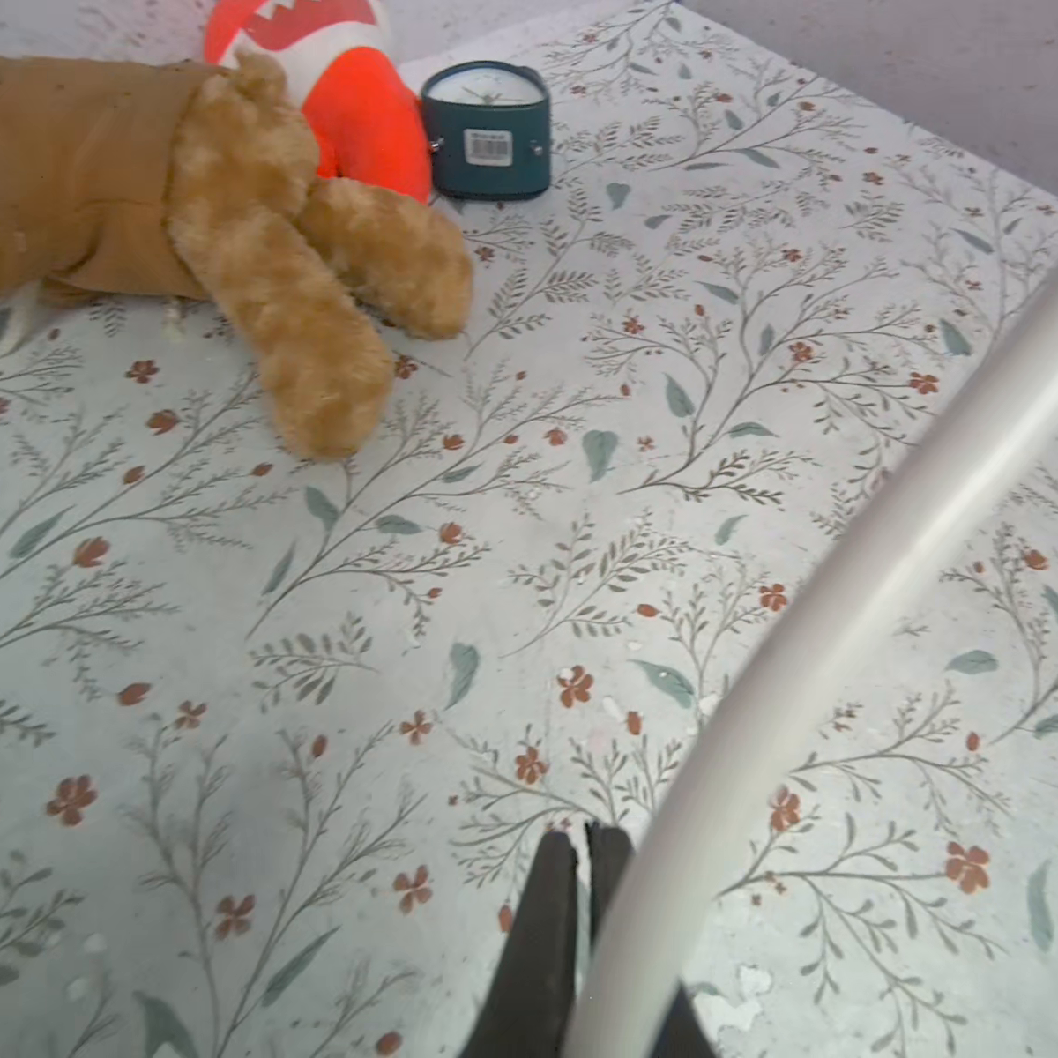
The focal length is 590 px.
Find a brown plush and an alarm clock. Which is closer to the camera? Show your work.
Brown plush: pixel (84, 178), depth: about 26.6 cm
Alarm clock: pixel (483, 100), depth: about 38.1 cm
Compare the depths: 26.6 < 38.1
Closer to the camera: brown plush
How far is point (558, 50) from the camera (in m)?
0.533
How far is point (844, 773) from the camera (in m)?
0.248
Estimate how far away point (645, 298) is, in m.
0.382
